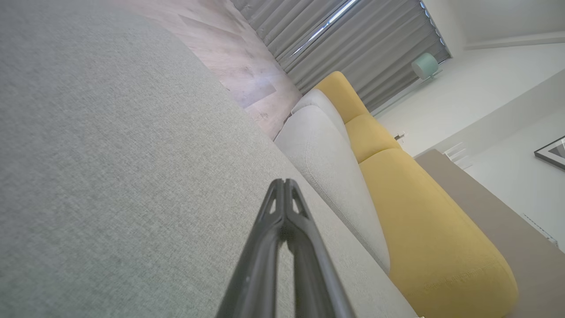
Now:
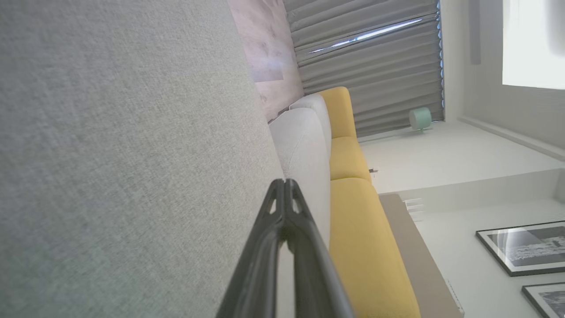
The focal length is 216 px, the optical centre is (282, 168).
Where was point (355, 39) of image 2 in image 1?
[328, 22]
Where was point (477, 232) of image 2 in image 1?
[536, 152]
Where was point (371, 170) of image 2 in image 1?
[396, 137]
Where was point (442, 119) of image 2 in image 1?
[448, 56]
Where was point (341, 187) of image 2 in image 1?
[373, 165]
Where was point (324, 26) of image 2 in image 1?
[294, 26]
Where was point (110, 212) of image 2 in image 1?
[136, 246]
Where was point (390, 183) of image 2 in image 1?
[422, 141]
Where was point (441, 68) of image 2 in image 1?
[424, 9]
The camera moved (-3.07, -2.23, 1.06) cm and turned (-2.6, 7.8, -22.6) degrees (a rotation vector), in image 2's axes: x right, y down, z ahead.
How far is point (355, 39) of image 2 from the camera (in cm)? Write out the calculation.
In image 1: (328, 22)
Lens distortion: small
Corrected for the turn = (328, 22) rotated by (2.6, -7.8, 22.6) degrees = (353, 37)
Shift in x = 353 − 355 = -2 px, too small to triangulate
Depth by eye ≈ 311.6 cm
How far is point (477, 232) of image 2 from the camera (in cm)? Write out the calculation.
In image 1: (536, 152)
Lens distortion: too large to triangulate
Depth by eye ≈ 153.1 cm
